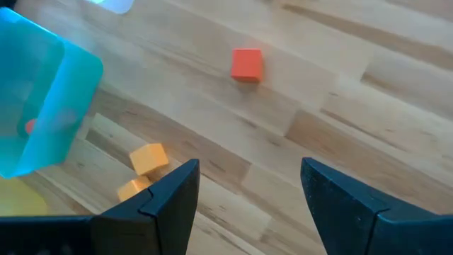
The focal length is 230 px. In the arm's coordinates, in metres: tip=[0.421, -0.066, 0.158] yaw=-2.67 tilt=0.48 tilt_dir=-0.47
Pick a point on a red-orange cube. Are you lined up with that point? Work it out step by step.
Red-orange cube: pixel (248, 57)
Spot straight below the gripper: (281, 147)
Offset right in the picture ~ -0.032 m
Offset up in the picture ~ 0.097 m
Picture right, in the arm's axes = (cos(yaw), sin(yaw)) = (cos(-2.67), sin(-2.67)) = (-0.891, -0.454)
Picture up, in the arm's axes = (-sin(yaw), cos(yaw)) = (0.454, -0.891)
Move = offset right * picture right + offset up * picture up = -0.032 * (-0.891, -0.454) + 0.097 * (0.454, -0.891) = (0.073, -0.072) m
New position = tip + move = (0.421, -0.066) + (0.073, -0.072) = (0.494, -0.138) m
Distance to move = sqrt(0.073**2 + (-0.072)**2) = 0.103 m
Lined up (within 0.02 m)? 0.103 >= 0.02, so no
